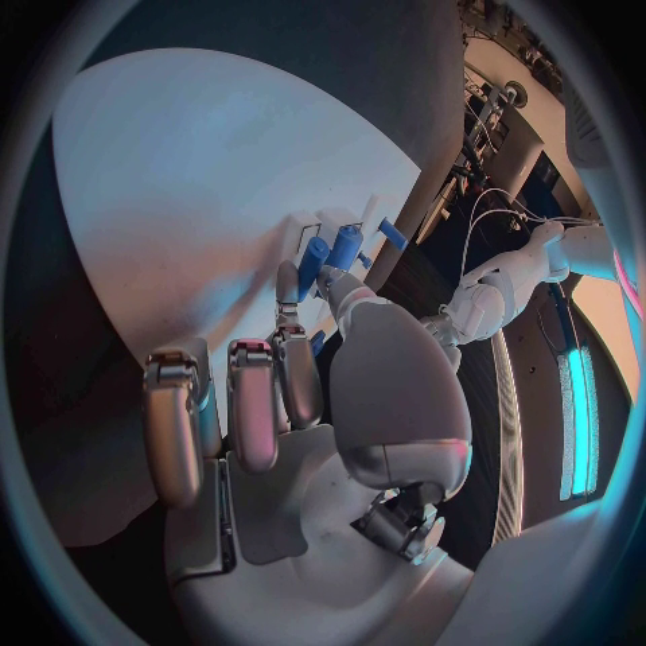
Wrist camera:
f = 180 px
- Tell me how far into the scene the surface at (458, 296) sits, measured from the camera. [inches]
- about 11 in
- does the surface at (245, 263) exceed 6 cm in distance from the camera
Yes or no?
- yes
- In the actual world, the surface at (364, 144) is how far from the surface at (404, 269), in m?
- about 2.00 m
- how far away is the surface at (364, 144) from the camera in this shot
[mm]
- about 112 mm
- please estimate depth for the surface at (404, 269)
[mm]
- about 1850 mm
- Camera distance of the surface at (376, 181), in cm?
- about 16 cm
